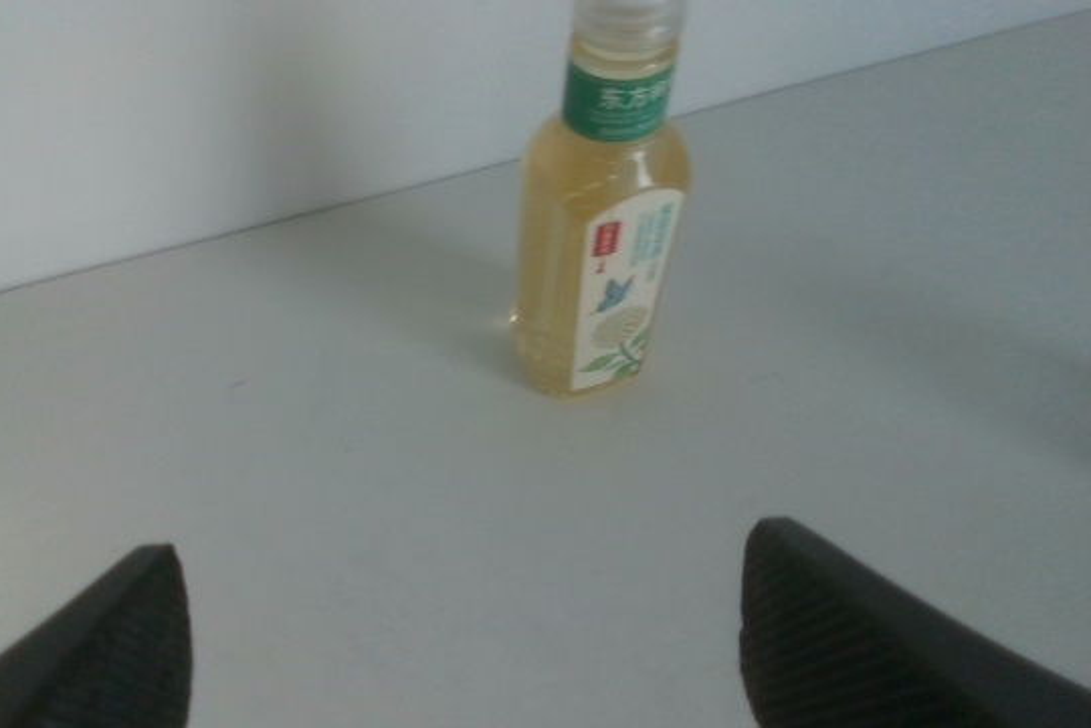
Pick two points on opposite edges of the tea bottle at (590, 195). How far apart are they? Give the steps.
True size ≈ 6.3 cm
Endpoints: (522, 191), (684, 202)
Size in the image = √((684 − 522)² + (202 − 191)²) = 162 px
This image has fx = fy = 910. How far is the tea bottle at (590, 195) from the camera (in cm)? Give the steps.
Depth = focal length × true size / size in the image = 910 × 6.3 / 162 = 35.4 cm
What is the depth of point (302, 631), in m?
0.38
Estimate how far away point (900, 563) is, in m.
0.39
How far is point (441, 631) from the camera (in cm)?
37.6
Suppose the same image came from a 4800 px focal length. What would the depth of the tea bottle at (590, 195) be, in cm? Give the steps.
Depth = focal length × true size / size in the image = 4800 × 6.3 / 162 = 186.7 cm
